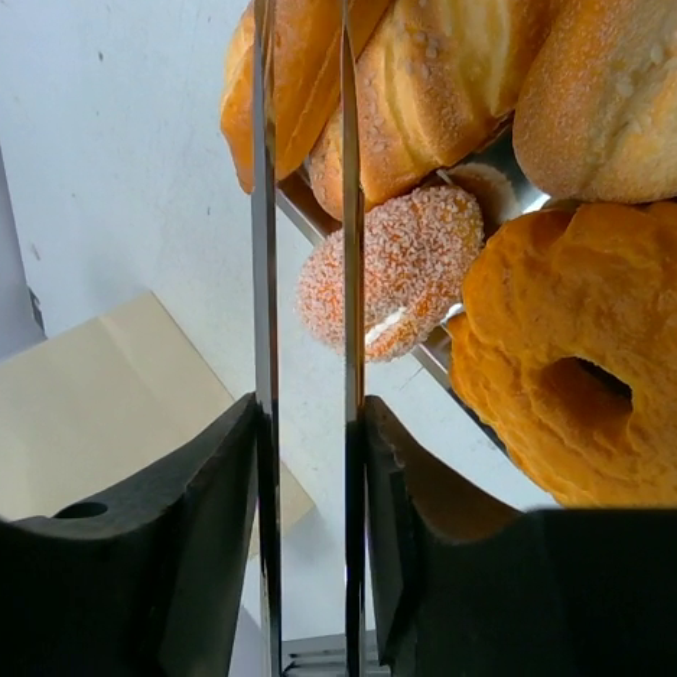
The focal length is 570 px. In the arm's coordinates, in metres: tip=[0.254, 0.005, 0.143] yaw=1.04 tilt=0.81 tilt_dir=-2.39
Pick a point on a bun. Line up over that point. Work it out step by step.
Bun: pixel (661, 85)
Spot straight below the gripper: (499, 276)
Offset right in the picture ~ 0.035 m
Offset up in the picture ~ 0.071 m
Picture right, in the arm's axes = (cos(yaw), sin(yaw)) = (cos(1.04), sin(1.04)) = (0.506, 0.862)
Picture up, in the arm's axes = (-sin(yaw), cos(yaw)) = (-0.862, 0.506)
Move = offset right * picture right + offset up * picture up = 0.035 * (0.506, 0.862) + 0.071 * (-0.862, 0.506) = (-0.043, 0.066) m
Target = tip + move = (0.254, 0.005) + (-0.043, 0.066) = (0.211, 0.071) m
Distance to move = sqrt((-0.043)**2 + 0.066**2) = 0.079 m
Lined up to begin with (within 0.02 m)? 0.079 >= 0.02, so no
